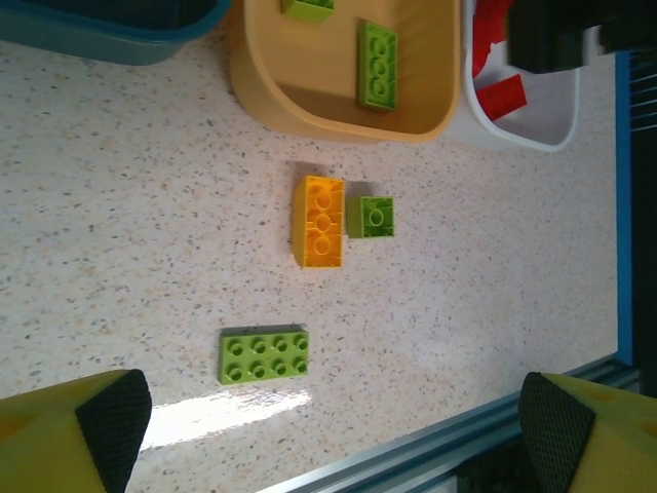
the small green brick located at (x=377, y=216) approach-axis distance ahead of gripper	8.7 inches.
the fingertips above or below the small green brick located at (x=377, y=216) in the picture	Below.
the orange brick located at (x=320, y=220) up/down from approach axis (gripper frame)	Down: 1.6 inches.
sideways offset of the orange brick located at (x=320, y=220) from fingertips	Left: 0.4 inches.
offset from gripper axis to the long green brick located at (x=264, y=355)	Left: 1.9 inches, down: 4.6 inches.
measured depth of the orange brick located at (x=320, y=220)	11.3 inches.
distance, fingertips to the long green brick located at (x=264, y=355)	7.4 inches.
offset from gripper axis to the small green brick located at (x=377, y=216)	Right: 1.3 inches, down: 1.9 inches.
